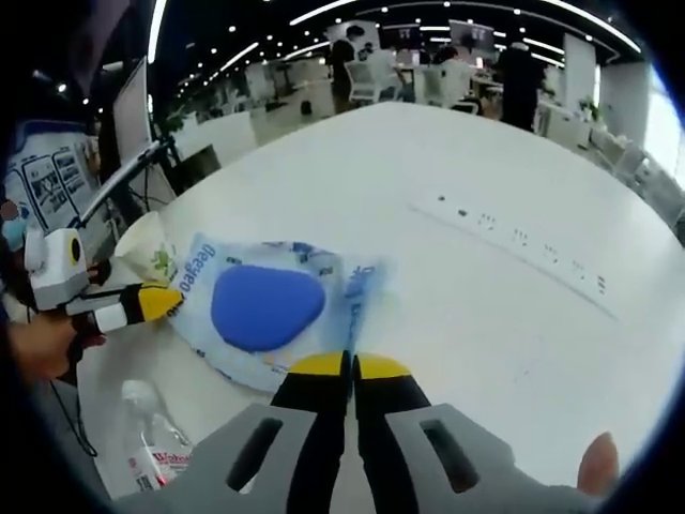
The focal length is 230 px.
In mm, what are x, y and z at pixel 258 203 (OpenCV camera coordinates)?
(-128, -69, 303)

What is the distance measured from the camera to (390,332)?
0.152 m

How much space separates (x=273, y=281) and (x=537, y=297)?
8.89 inches

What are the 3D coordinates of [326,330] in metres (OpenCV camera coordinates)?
(-0.014, 0.052, 0.143)

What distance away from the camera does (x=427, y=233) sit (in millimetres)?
214

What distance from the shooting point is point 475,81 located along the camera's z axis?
1967 millimetres

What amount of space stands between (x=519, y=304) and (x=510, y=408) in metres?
0.086

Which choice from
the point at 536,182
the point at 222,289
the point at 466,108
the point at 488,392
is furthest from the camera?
the point at 466,108

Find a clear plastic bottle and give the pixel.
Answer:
(150, 439)

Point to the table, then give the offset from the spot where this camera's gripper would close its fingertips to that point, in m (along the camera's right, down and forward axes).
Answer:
(514, 311), offset (0.121, -0.008, 0.013)

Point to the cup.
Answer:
[148,252]

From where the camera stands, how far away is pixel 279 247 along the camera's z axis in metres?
0.208

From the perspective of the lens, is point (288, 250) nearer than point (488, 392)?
No

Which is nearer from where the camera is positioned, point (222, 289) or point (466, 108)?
point (222, 289)

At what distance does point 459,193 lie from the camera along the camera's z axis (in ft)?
0.841

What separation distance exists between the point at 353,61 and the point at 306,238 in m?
2.850

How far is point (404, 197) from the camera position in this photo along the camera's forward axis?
262mm

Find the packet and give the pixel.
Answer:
[268,305]

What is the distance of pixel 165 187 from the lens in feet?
3.234

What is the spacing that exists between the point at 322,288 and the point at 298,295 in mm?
19

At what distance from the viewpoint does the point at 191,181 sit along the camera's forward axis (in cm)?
140.0
